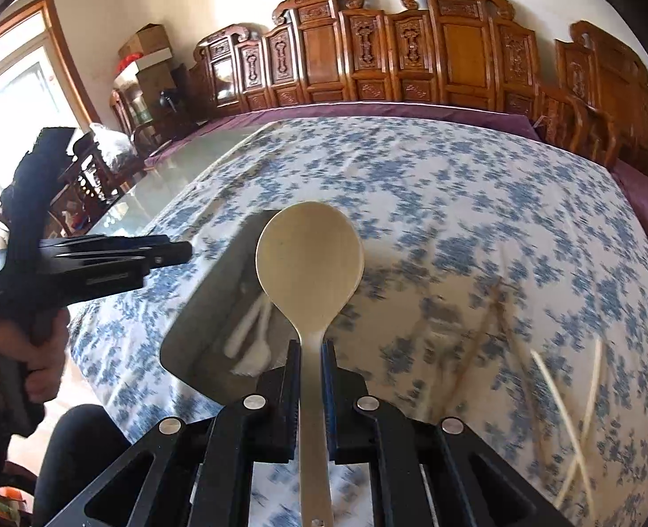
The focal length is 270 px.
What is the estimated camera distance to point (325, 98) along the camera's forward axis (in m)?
1.242

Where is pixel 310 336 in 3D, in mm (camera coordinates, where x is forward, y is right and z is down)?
(125, -6, 34)

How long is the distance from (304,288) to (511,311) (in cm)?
21.7

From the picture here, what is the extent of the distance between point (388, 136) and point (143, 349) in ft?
1.903

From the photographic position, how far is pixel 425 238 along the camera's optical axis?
306mm

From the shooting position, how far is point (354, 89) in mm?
1150

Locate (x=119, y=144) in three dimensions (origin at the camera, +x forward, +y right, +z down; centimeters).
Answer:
(137.3, -140.4, -86.9)

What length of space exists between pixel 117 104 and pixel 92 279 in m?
2.136

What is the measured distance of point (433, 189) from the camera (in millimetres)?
371

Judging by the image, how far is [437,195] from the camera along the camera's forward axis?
1.178ft

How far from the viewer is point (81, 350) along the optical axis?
0.285 m

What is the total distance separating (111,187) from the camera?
3.914 feet

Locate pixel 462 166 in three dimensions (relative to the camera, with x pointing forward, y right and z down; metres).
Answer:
(0.407, 0.238, -0.170)

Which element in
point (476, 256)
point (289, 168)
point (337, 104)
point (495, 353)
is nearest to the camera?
point (495, 353)

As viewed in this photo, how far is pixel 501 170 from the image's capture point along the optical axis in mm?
385

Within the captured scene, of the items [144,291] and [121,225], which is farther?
[121,225]

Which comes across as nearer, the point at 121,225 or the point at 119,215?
the point at 121,225

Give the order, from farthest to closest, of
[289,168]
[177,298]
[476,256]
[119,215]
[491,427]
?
1. [119,215]
2. [289,168]
3. [177,298]
4. [476,256]
5. [491,427]

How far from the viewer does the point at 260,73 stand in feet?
4.237

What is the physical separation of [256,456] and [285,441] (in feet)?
0.034

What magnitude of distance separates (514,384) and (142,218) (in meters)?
0.711

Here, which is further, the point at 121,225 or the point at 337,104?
the point at 337,104

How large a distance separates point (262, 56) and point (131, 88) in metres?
0.984
